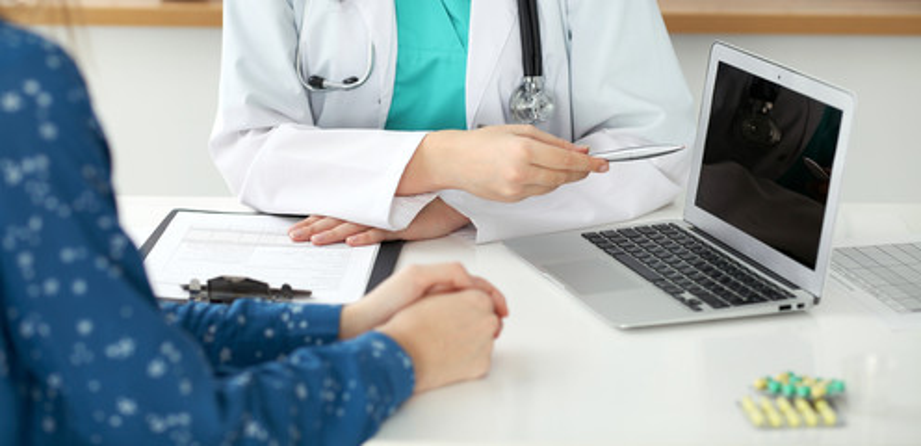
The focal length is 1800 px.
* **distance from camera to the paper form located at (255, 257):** 1.74 metres
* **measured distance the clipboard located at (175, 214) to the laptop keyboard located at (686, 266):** 0.54 metres
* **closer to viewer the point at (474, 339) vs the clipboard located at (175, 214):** the point at (474, 339)
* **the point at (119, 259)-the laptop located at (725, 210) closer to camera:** the point at (119, 259)
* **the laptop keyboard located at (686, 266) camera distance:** 1.69 metres
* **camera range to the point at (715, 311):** 1.59 metres
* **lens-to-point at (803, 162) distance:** 1.61 metres
